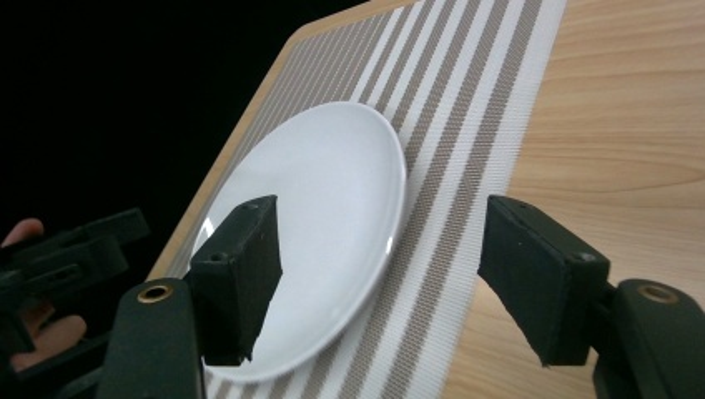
What distance separates the point at column 291, row 210 from the camera in cm? Use a full sentence.
Answer:
The camera's distance to the point at column 291, row 210 comes out to 27.6 centimetres.
Which one is deeper in the image, the plate at column 325, row 182 or the point at column 256, row 303? Use a full sentence.
Answer:
Between the point at column 256, row 303 and the plate at column 325, row 182, the object deeper in the scene is the plate at column 325, row 182.
How far is the point at column 88, row 280 from me, looking through this camera in cm? Use a full sentence.
Answer:
The distance between the lens and the point at column 88, row 280 is 19.7 centimetres.
distance from the plate at column 325, row 182 to the point at column 564, row 44 in cm? Use a full sentence.
Answer:
The distance of the plate at column 325, row 182 from the point at column 564, row 44 is about 16.8 centimetres.
how far away is the point at column 517, row 40 from the camera in this shot
Answer in cm. Use a full sentence.
Answer:
The distance from the camera to the point at column 517, row 40 is 21.2 centimetres.
Say the depth of the point at column 564, row 44. Answer in cm. Use a full sentence.
Answer:
The point at column 564, row 44 appears at a camera distance of 19.1 centimetres.
Estimate the distance between the camera and the point at column 441, row 140. Answer in cm. Use a full sentence.
Answer:
The camera sees the point at column 441, row 140 at a depth of 21.3 centimetres.
From where this photo was taken, how far away is the point at column 511, row 231 in cm? Use a full sentence.
Answer:
The depth of the point at column 511, row 231 is 8.9 centimetres.
